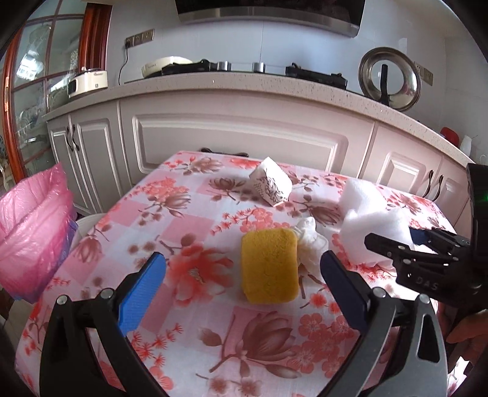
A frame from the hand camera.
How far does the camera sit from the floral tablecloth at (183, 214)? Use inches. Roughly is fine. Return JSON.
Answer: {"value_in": 10}
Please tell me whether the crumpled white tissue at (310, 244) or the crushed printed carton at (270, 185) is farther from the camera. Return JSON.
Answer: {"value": "crushed printed carton"}
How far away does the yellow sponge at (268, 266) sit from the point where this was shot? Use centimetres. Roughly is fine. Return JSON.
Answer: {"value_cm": 15}
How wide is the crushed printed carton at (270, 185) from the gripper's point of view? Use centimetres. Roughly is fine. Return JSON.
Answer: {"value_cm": 7}
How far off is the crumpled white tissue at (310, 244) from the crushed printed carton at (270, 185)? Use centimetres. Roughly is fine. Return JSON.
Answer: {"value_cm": 13}
